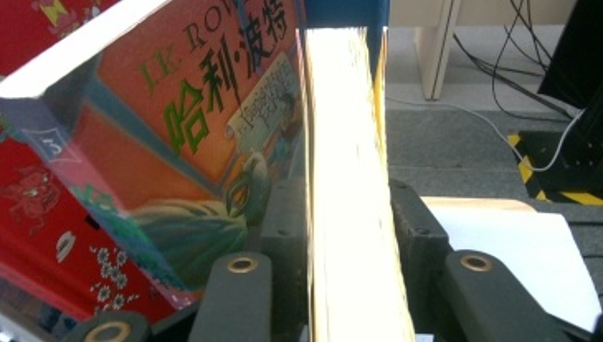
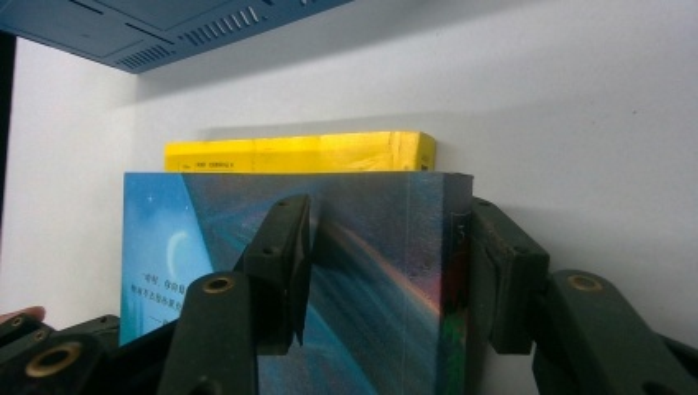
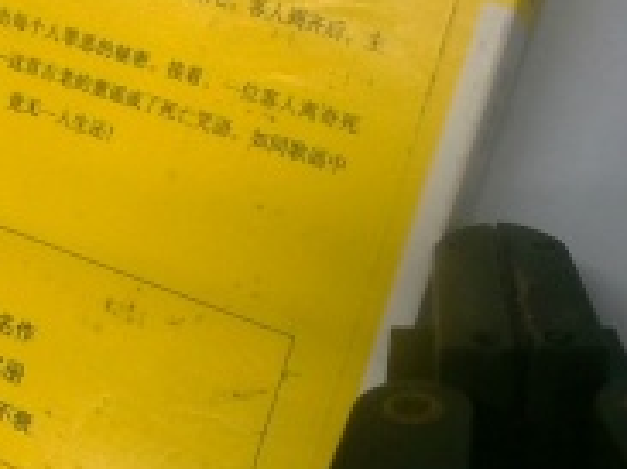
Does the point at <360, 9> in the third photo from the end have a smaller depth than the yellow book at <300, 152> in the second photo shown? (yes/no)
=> no
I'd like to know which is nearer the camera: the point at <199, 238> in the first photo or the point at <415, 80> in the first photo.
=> the point at <199, 238> in the first photo
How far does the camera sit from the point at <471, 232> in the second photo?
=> around 87 mm
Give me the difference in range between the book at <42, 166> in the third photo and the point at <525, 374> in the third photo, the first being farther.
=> around 55 mm
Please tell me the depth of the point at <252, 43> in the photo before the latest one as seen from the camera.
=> around 188 mm
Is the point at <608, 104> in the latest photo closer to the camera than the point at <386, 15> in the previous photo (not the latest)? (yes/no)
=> yes
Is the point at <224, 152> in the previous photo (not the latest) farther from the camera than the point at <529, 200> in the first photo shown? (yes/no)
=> no
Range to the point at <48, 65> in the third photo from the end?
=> around 89 mm
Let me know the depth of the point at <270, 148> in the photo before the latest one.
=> around 148 mm
